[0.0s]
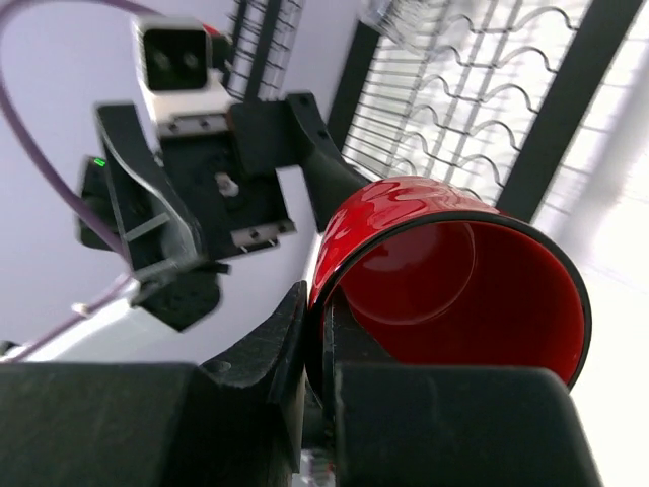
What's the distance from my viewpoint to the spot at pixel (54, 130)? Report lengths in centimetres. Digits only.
58.9
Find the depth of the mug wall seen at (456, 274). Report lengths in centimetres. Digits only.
19.2
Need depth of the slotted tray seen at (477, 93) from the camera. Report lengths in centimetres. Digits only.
42.2
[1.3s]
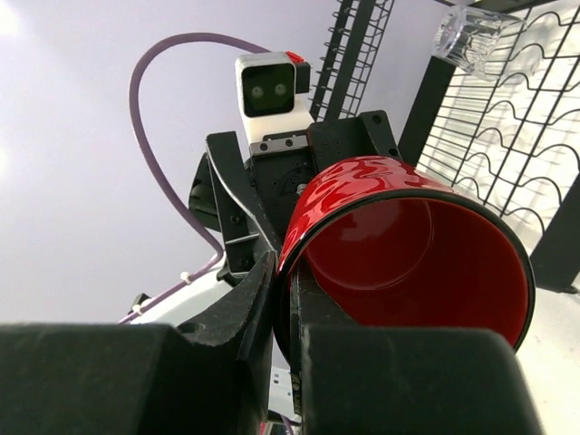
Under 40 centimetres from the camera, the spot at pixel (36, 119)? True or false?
False
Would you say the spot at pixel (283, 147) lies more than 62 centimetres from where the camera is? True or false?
False
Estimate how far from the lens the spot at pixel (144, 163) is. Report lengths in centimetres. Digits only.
73.8
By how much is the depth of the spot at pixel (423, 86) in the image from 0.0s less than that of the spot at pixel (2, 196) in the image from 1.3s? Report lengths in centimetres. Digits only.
24.0
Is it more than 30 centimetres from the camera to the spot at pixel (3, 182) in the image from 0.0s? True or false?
True
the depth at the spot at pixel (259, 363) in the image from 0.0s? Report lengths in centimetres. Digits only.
7.5
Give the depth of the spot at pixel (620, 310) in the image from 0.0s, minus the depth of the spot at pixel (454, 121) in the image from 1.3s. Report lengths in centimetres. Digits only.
-28.6
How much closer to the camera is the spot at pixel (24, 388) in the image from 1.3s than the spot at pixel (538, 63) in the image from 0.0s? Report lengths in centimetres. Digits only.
33.8
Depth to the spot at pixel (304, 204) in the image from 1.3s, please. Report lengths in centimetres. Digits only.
15.6
